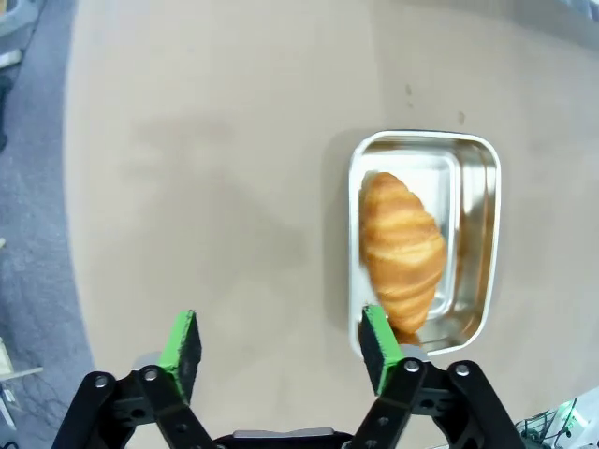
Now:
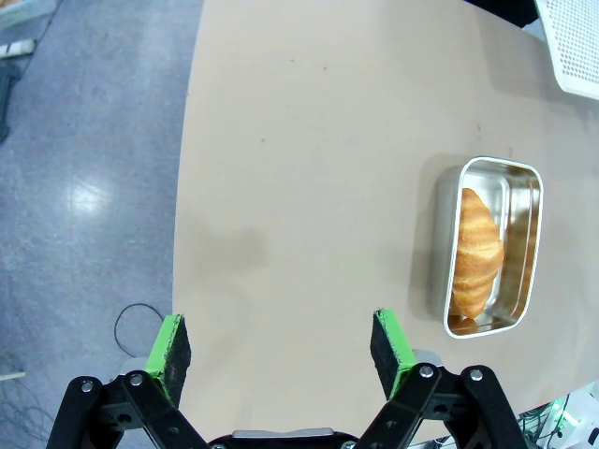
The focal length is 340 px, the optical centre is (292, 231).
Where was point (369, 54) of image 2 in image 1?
[249, 23]
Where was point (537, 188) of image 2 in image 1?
[493, 165]
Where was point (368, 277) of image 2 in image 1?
[269, 285]
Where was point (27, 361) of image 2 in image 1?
[44, 356]
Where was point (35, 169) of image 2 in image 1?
[33, 173]
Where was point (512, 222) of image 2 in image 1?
[466, 207]
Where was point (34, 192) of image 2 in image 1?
[35, 195]
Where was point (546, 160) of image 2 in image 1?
[519, 124]
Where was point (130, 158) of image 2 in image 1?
hidden
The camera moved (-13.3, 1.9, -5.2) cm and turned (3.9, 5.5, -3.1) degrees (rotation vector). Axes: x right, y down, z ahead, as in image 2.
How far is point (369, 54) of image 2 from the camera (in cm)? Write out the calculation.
In image 1: (249, 23)
Lens distortion: too large to triangulate
Depth ≈ 31.6 cm
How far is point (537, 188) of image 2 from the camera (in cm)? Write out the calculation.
In image 1: (493, 165)
Lens distortion: too large to triangulate
Depth ≈ 30.8 cm
